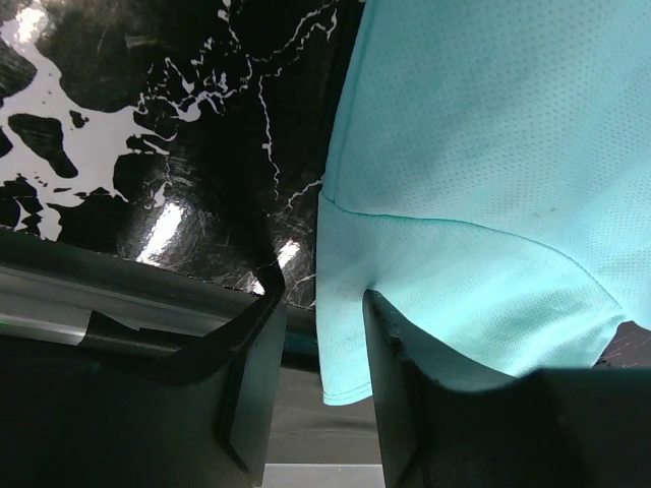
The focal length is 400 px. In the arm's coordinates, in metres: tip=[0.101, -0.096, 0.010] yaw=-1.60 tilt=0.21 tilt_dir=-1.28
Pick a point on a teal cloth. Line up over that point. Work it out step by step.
Teal cloth: pixel (484, 200)
Where the gripper would land: (320, 294)
Gap right in the picture: about 0.052 m
Gap up in the picture: about 0.041 m
Picture right, in the arm's axes = (cos(yaw), sin(yaw)) = (cos(-1.60), sin(-1.60)) = (-0.029, -1.000)
Picture up, in the arm's axes = (-sin(yaw), cos(yaw)) = (1.000, -0.029)
Move = gap right * picture right + gap up * picture up = 0.052 * (-0.029, -1.000) + 0.041 * (1.000, -0.029) = (0.039, -0.053) m
Goal = tip + move = (0.101, -0.096) + (0.039, -0.053) = (0.140, -0.149) m
Length of the move = sqrt(0.039^2 + (-0.053)^2) = 0.066 m
Lined up already (within 0.02 m)? 0.066 >= 0.02, so no
